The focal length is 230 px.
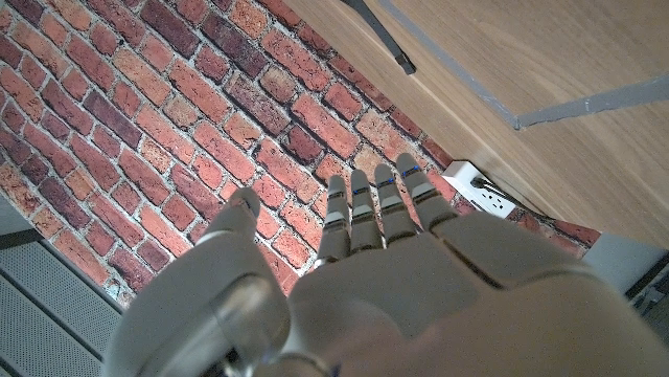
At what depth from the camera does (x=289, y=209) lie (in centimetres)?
58.1

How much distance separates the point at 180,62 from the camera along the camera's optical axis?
591mm

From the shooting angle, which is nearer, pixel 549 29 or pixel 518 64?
pixel 549 29

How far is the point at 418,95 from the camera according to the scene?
42.4 cm

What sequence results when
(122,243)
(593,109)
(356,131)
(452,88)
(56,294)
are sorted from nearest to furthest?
(593,109), (452,88), (356,131), (122,243), (56,294)

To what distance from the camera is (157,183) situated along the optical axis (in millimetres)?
629

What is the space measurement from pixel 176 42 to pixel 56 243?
2.008ft

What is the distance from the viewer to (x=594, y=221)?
335 mm

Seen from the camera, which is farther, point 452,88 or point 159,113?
point 159,113

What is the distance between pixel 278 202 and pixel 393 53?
385mm

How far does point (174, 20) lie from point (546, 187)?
0.856 m

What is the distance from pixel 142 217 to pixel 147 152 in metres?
0.162

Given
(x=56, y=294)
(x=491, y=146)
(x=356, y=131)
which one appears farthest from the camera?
(x=56, y=294)

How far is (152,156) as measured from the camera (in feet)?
2.050

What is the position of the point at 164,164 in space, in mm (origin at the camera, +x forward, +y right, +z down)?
(622, -440, -72)

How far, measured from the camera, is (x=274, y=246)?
59.7cm

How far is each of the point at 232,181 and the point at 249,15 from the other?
0.374 m

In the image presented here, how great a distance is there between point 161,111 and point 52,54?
0.371 meters

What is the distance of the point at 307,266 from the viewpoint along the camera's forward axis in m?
0.587

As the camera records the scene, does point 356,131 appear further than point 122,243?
No

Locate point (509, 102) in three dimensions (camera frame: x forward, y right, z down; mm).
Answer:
(269, 209, -98)

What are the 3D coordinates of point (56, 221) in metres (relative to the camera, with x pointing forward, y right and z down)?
(0.656, -0.767, 0.070)

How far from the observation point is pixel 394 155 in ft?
1.808
